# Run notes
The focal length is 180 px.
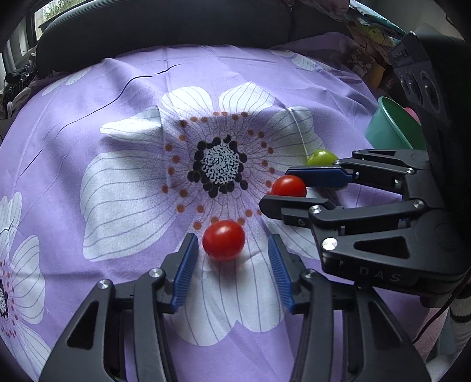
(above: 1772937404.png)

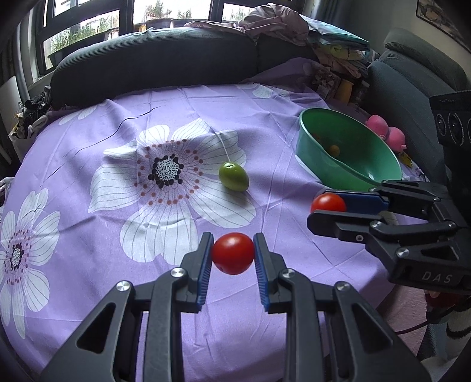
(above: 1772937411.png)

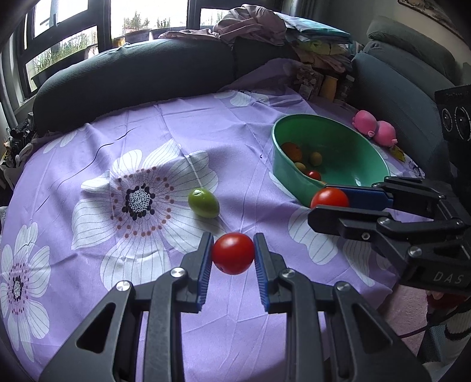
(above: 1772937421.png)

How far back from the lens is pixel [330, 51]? roughly 51.9 cm
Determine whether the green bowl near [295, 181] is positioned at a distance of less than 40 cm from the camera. yes
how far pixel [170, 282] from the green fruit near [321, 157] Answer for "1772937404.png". roughly 15.7 cm
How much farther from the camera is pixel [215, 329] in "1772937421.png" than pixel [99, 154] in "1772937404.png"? 3.0 cm
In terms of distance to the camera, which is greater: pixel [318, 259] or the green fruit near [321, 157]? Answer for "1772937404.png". the green fruit near [321, 157]
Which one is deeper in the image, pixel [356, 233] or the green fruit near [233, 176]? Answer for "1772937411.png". the green fruit near [233, 176]
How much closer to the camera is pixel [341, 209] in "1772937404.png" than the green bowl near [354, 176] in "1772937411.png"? 10.0 cm
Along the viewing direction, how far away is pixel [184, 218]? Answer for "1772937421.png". roughly 23.1 cm
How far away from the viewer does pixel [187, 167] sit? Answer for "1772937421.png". roughly 25.6 cm
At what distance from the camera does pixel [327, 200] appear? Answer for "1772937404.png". roughly 9.8 cm
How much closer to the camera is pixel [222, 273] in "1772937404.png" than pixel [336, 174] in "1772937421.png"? 19.0 cm
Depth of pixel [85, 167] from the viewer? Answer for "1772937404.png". roughly 10.3 cm
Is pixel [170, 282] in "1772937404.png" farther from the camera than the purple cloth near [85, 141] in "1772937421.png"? no
